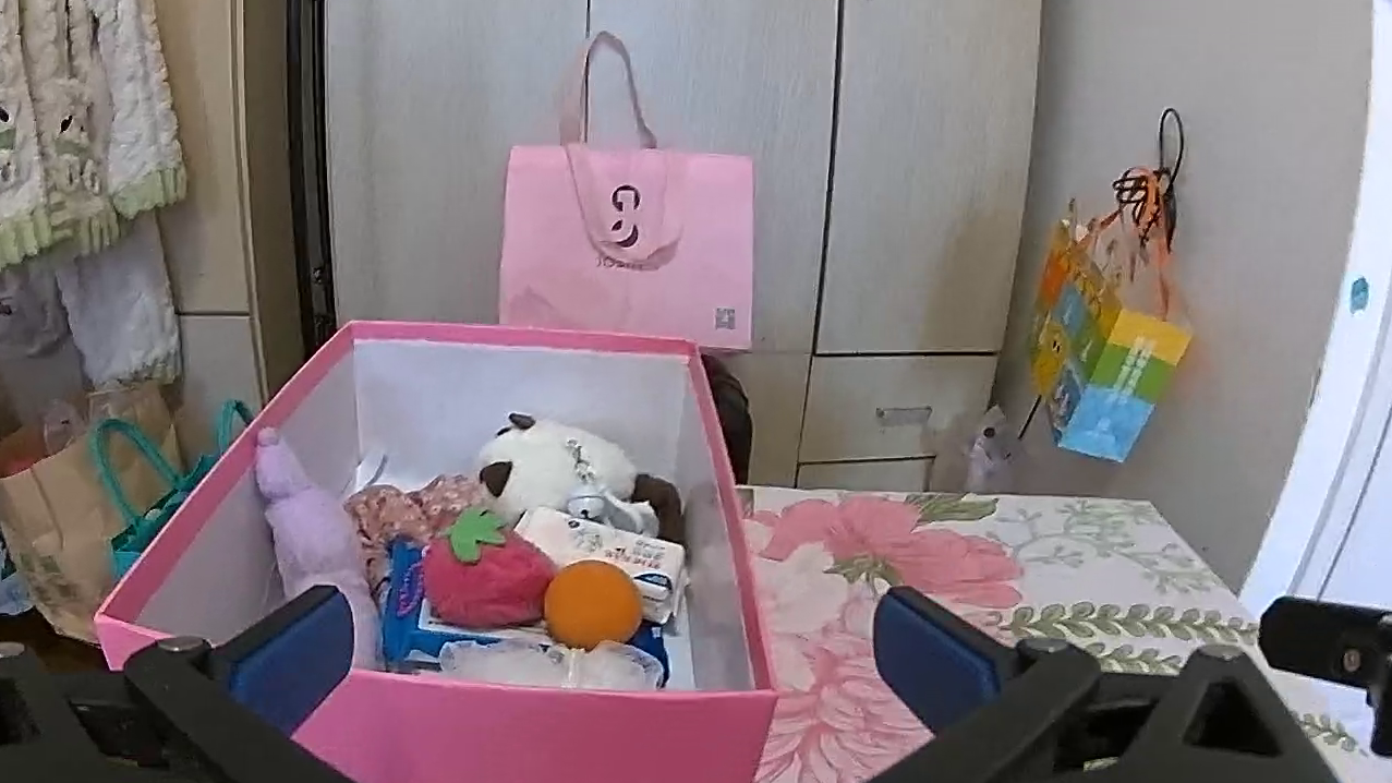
### Moving at the same steady speed straight from the camera, which could the gripper reach first, the grey wardrobe @ (684, 4) or the purple plush @ (307, 533)?
the purple plush

### If a cloth were dragged sideways across the view toward the left, which would be the final one it met, the purple plush @ (307, 533) or the grey wardrobe @ (684, 4)?
the purple plush

